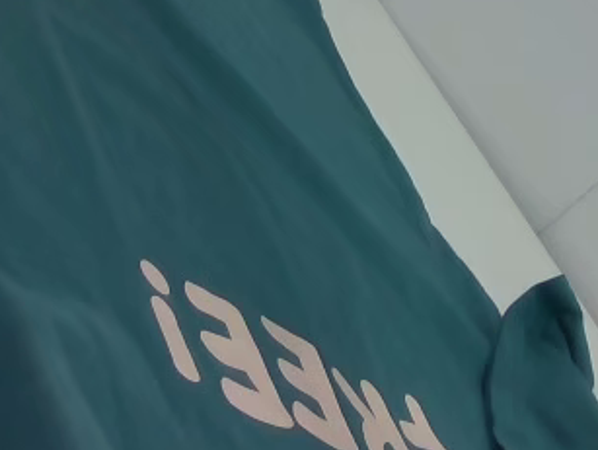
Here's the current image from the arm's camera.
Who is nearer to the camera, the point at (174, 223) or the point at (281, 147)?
The point at (174, 223)

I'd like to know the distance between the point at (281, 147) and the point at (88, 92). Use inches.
6.2 inches

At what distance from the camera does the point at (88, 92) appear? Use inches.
16.7 inches

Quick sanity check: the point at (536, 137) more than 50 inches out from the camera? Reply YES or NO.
NO

